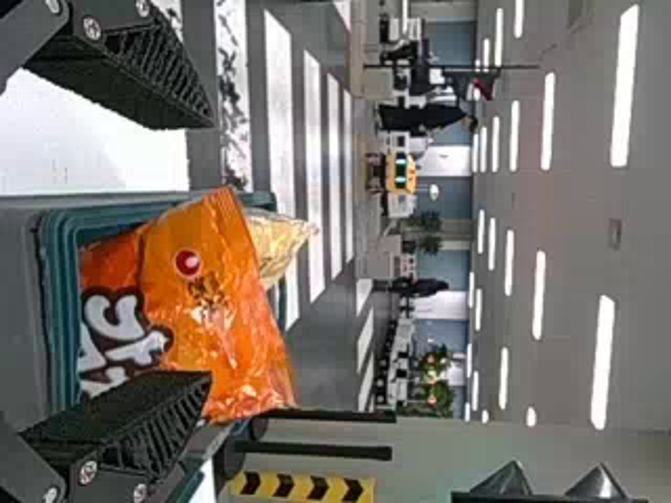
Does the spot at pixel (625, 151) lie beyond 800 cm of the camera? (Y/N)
N
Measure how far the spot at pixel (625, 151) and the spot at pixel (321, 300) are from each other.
306 cm
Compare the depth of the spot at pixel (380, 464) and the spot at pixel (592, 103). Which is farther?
The spot at pixel (592, 103)
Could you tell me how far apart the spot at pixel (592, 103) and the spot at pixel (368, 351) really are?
528 cm
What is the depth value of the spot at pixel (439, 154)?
1141 cm
